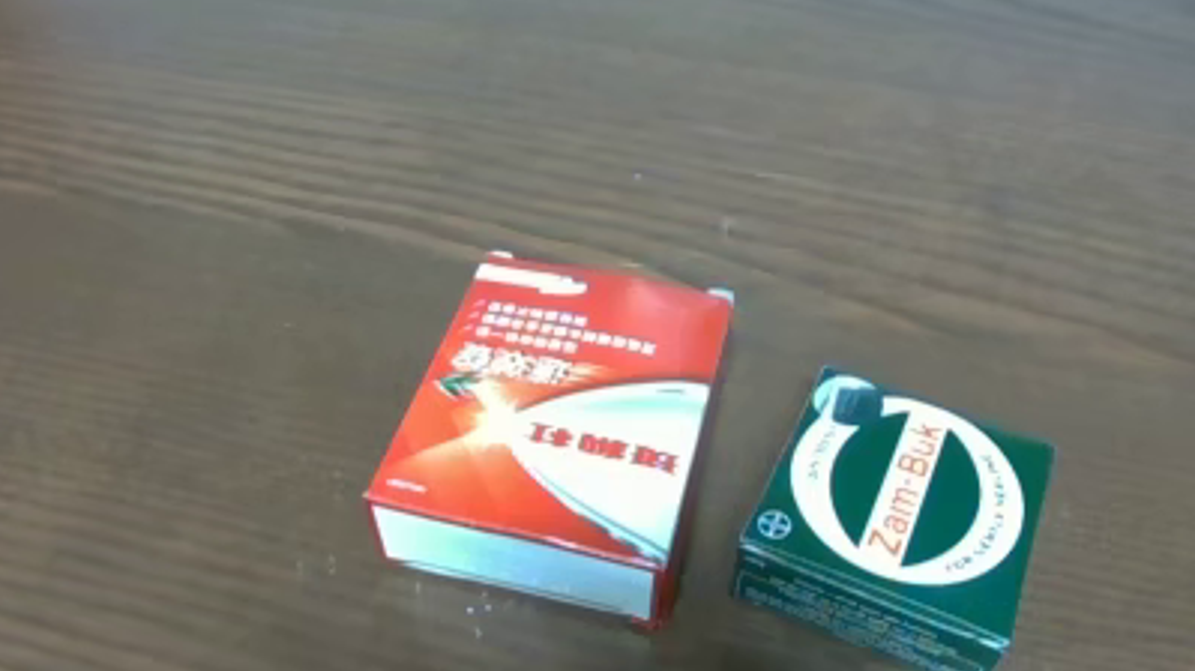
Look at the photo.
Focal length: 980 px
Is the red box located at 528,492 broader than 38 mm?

yes

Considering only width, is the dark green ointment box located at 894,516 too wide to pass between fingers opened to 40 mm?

yes

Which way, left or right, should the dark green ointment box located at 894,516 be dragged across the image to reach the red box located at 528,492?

left

